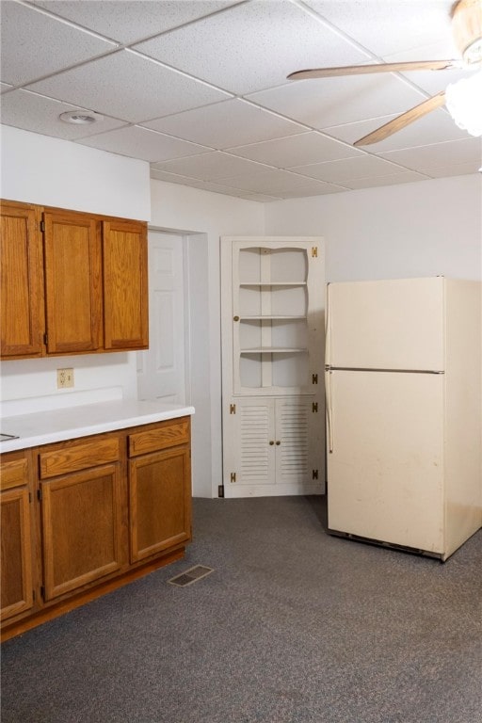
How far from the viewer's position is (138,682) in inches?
98.6

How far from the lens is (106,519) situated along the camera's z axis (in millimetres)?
3215

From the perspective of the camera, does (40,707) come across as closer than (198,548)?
Yes

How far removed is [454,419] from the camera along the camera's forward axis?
373 centimetres

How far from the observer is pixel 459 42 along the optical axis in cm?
190

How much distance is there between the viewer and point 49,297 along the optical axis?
3.21 metres

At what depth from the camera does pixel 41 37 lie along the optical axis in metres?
2.14

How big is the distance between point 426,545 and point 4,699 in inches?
92.7

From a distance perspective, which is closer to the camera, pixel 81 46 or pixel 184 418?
pixel 81 46

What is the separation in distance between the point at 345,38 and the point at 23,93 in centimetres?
137

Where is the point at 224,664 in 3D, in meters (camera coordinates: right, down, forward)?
(-0.07, 1.26, 2.62)

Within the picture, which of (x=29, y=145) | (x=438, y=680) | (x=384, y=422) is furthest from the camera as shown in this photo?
(x=384, y=422)

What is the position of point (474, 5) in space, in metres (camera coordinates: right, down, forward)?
(0.68, -1.04, 1.83)

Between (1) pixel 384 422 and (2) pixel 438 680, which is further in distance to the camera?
(1) pixel 384 422

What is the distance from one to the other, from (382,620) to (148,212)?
2.63 m

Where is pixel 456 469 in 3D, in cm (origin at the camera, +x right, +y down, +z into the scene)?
(130, 65, 380)

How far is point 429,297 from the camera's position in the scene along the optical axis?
141 inches

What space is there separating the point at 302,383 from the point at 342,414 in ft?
4.08

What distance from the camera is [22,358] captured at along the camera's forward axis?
3113 mm

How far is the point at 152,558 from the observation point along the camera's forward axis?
3488 mm

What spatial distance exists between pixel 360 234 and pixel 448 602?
108 inches

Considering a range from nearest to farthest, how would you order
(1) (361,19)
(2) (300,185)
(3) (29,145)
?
1. (1) (361,19)
2. (3) (29,145)
3. (2) (300,185)

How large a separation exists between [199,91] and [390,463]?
2.34 metres
